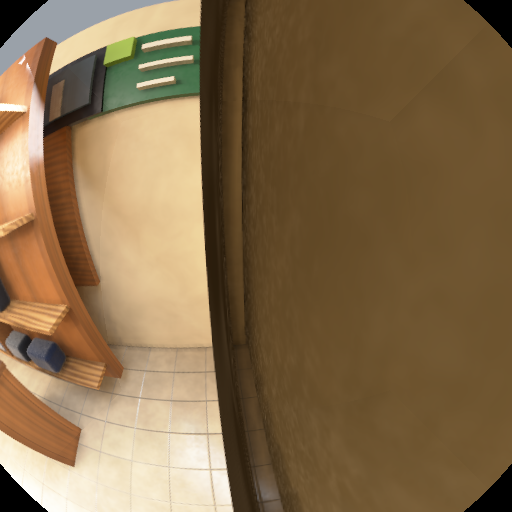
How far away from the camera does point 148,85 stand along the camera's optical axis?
28.18 inches

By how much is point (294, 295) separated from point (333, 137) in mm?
314

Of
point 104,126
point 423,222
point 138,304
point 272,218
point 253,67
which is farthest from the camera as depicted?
point 138,304

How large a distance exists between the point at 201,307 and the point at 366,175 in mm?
1603

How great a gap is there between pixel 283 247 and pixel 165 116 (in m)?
1.122

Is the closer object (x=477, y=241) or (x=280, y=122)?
(x=477, y=241)

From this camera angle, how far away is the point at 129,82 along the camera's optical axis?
2.292 feet

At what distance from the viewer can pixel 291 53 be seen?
255 mm

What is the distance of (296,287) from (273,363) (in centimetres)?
42.7

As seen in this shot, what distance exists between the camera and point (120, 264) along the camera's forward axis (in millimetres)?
1285

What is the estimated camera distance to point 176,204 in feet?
3.876

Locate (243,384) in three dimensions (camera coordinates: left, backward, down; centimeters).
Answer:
(10.7, -145.4, 110.0)

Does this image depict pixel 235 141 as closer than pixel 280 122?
No

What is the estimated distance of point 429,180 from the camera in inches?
3.73

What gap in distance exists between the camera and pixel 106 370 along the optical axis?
112.9cm

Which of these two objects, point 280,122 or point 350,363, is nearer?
point 350,363

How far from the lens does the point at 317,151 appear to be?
0.842 feet

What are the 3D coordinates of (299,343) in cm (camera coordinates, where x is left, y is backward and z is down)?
(-9.3, -38.9, 18.7)

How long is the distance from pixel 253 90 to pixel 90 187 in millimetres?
1217

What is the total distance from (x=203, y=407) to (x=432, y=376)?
1.691m

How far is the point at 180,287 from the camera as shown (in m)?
1.459

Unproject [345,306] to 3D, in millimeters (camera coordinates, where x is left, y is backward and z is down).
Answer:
(-110, -222, 62)

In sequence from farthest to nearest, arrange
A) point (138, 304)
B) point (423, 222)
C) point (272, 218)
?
1. point (138, 304)
2. point (272, 218)
3. point (423, 222)
